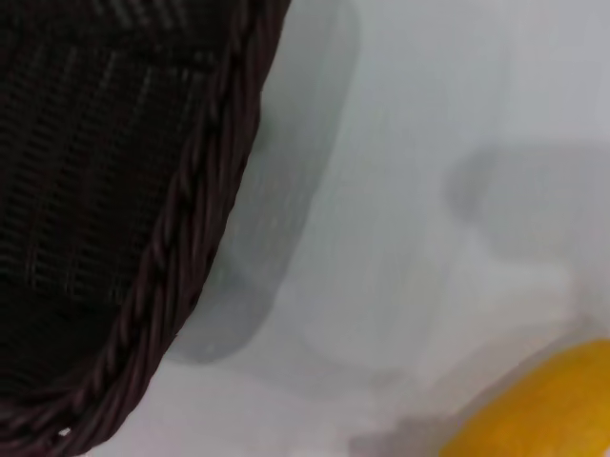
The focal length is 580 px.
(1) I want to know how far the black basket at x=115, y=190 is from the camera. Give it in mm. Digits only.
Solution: 272
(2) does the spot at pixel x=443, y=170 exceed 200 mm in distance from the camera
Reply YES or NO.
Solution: YES.
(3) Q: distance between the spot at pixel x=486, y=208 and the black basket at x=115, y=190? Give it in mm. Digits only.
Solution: 175
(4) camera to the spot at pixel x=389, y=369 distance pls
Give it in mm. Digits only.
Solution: 258
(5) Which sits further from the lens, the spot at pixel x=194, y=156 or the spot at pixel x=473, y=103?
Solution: spot at pixel x=473, y=103
